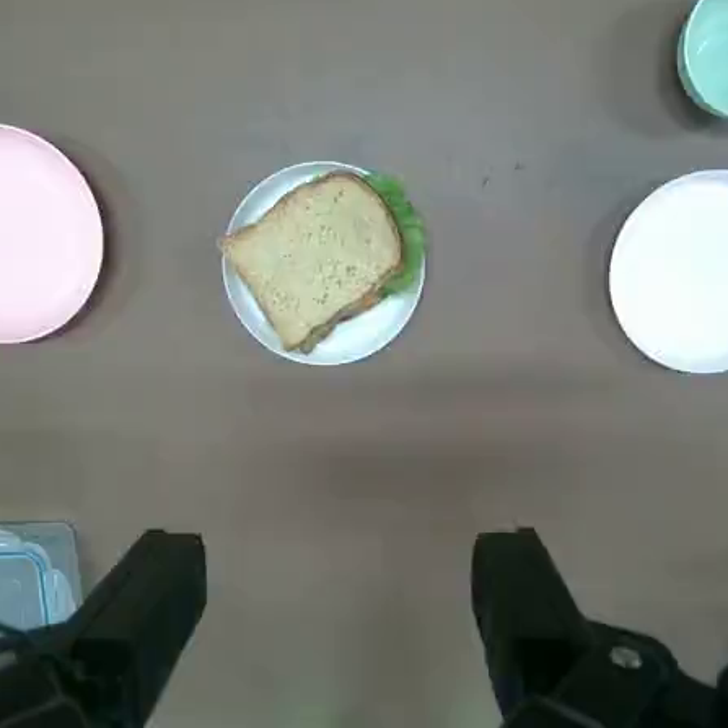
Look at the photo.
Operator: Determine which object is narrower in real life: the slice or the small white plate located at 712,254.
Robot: slice
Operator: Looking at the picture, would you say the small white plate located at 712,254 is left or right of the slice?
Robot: right
